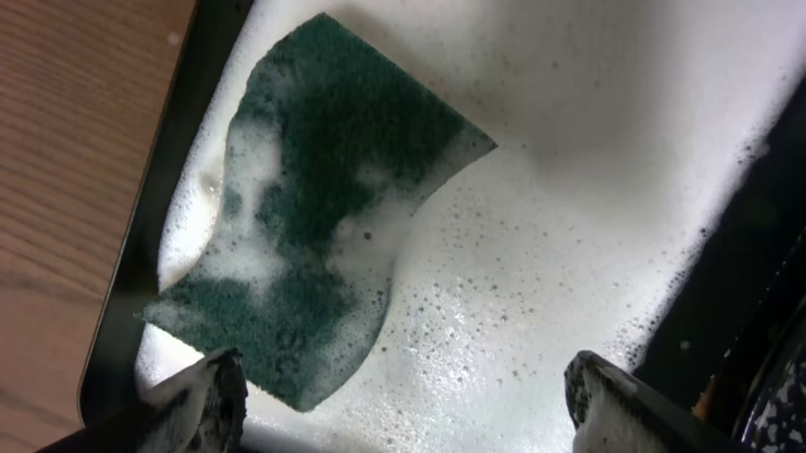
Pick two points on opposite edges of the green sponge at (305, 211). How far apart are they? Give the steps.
Actual span ≈ 6.8 cm
Edges: (225, 161), (394, 266)
Span in the image = √((394 - 225)² + (266 - 161)²) = 199 px
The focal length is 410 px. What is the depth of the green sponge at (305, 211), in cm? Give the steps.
Distance = focal length × actual span / span in the image = 410 × 6.8 / 199 = 14.0 cm
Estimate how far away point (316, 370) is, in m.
0.146
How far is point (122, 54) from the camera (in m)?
0.158
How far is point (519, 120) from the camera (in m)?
0.154
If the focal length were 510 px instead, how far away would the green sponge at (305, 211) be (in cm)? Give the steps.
Distance = focal length × actual span / span in the image = 510 × 6.8 / 199 = 17.4 cm
